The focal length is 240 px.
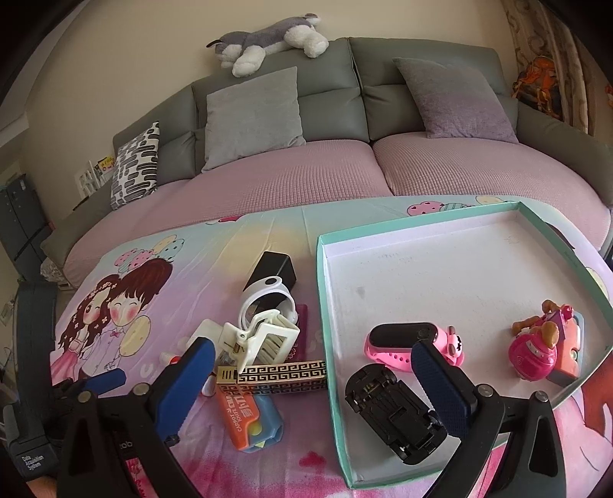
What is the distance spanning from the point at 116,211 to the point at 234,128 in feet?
2.594

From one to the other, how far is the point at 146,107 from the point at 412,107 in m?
1.575

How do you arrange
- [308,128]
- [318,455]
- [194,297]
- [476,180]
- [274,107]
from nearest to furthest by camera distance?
[318,455] < [194,297] < [476,180] < [274,107] < [308,128]

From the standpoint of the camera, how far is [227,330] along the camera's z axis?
159mm

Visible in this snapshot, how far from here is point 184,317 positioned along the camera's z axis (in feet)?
0.809

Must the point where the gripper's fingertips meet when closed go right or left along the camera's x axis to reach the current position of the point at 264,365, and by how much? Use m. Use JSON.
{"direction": "left", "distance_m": 0.037}

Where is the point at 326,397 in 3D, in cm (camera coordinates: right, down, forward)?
(1.2, 9.5, 15.8)

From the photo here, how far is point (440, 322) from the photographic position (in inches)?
6.82

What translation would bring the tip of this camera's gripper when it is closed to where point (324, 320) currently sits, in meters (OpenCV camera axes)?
(0.009, 0.001, 0.045)

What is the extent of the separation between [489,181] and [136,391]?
1.876 ft

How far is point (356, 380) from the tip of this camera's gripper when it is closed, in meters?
0.046

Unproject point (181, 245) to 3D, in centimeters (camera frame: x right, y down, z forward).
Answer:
(-23.1, -4.5, 37.4)

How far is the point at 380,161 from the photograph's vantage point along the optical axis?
619 millimetres

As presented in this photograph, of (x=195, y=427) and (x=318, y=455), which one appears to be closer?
(x=318, y=455)

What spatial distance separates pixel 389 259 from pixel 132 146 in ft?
4.231

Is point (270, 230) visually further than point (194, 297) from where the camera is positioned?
Yes

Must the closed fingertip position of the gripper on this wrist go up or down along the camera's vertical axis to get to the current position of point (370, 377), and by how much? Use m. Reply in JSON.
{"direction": "down", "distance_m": 0.032}

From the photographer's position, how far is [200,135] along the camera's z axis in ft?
2.962

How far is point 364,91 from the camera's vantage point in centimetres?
73.6

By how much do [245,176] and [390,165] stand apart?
1.249ft

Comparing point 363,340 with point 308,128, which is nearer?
point 363,340

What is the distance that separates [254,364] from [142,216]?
806 millimetres

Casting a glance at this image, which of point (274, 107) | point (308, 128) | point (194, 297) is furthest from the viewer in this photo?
point (308, 128)

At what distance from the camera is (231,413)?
5.62 inches

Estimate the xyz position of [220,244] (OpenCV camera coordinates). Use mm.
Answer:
(-137, -39, 341)

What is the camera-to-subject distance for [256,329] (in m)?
0.165

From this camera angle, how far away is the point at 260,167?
609 mm
